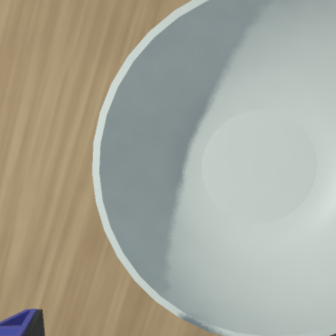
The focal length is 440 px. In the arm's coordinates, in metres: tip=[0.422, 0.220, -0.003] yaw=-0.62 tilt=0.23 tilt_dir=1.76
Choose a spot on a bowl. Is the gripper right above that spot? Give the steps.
Bowl: at (273, 163)
Where the gripper would land: (205, 263)
Error right in the image ≈ 0.033 m
Error up in the image ≈ 0.047 m
Image right, in the arm's axes = (cos(yaw), sin(yaw)) = (cos(-0.62), sin(-0.62)) = (0.814, -0.581)
Image up, in the arm's axes = (-sin(yaw), cos(yaw)) = (0.581, 0.814)
Move = error right · image right + error up · image up = 0.033 · (0.814, -0.581) + 0.047 · (0.581, 0.814) = (0.054, 0.019) m
Target = tip + move = (0.422, 0.220) + (0.054, 0.019) = (0.476, 0.239) m
Length of the move = √(0.054² + 0.019²) = 0.057 m
Lined up (within 0.02 m)? 0.057 ≥ 0.02, so no
